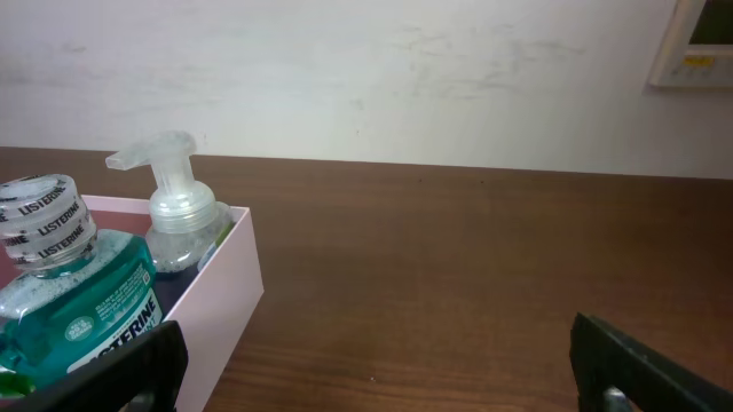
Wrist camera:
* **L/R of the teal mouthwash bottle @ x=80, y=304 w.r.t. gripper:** left
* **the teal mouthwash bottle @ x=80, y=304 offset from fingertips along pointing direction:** 0.060m
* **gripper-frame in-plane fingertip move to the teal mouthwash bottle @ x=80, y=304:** 0.129m left; 0.040m down
